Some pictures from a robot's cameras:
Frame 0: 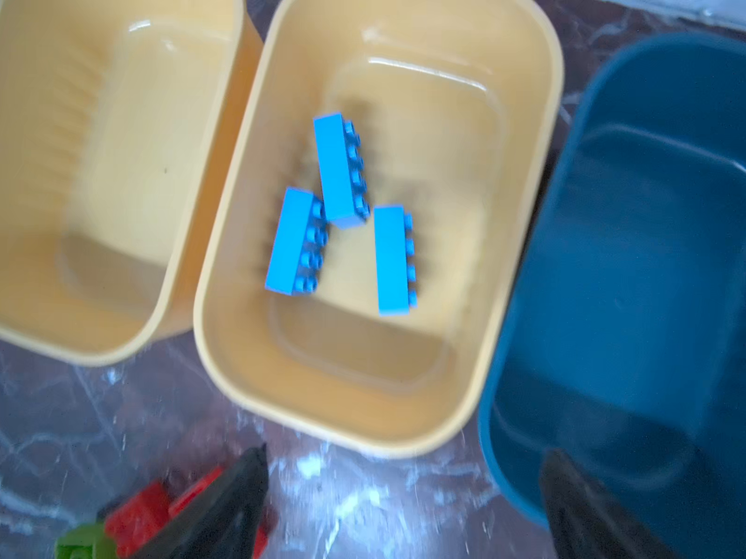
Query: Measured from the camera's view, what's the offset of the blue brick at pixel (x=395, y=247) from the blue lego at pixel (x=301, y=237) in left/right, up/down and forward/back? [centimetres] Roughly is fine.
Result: right by 6cm / down by 1cm / back by 1cm
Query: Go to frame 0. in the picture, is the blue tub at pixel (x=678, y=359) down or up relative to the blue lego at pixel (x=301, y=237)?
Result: down
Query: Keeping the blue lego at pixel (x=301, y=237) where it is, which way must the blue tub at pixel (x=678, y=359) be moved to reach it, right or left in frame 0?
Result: left
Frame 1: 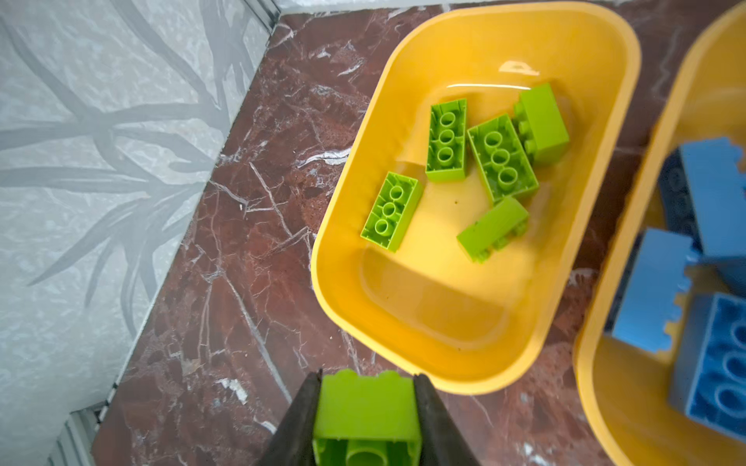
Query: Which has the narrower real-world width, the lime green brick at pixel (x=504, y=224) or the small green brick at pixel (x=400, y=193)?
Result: the lime green brick
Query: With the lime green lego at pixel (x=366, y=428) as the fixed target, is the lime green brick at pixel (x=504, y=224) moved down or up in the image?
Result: down
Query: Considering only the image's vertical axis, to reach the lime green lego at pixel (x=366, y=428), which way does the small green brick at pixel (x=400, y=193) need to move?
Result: down
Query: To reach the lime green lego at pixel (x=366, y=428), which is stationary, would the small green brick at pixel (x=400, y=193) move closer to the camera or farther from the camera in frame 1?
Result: closer
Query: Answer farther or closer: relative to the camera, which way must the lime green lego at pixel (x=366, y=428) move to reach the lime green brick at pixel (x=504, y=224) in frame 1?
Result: farther
